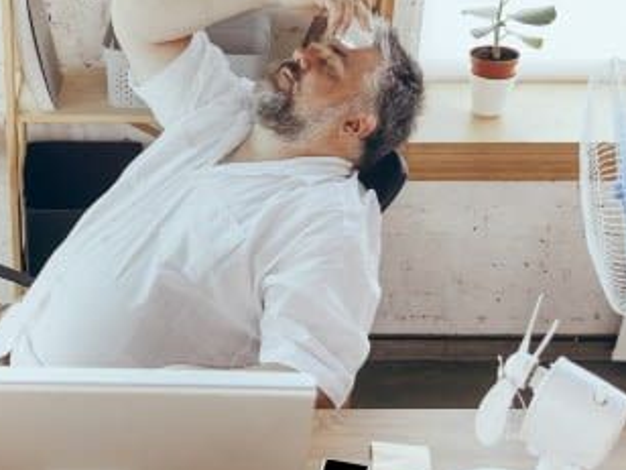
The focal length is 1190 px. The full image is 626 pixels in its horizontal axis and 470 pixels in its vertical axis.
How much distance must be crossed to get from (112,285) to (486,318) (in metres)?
1.60

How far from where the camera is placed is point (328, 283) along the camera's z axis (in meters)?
2.07

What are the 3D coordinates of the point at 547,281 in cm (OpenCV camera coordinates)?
(66, 14, 354)

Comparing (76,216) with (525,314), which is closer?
(76,216)

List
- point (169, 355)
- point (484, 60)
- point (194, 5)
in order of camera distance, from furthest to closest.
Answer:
point (484, 60), point (194, 5), point (169, 355)

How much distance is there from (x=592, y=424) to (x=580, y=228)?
1867mm

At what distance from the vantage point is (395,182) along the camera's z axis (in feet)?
7.89

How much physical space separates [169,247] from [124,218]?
0.17m

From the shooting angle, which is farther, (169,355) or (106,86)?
(106,86)

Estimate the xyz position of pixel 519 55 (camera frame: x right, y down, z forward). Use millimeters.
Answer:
(531, -465, 3253)

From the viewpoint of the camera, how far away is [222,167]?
7.81 feet

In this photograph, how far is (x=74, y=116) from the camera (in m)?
2.83

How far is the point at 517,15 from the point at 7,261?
4.83ft

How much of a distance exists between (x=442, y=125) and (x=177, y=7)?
84cm

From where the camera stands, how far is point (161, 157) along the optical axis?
2455mm

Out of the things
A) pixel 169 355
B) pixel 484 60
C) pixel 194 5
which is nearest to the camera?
pixel 169 355

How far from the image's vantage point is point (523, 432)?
171 centimetres

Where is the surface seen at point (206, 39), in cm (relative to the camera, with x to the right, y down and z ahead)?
(-24, -43, 263)

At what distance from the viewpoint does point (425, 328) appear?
11.6ft

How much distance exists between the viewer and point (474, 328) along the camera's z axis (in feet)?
11.7

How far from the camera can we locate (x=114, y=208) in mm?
2424

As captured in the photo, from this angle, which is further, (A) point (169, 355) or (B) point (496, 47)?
(B) point (496, 47)

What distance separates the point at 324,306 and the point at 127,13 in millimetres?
1015
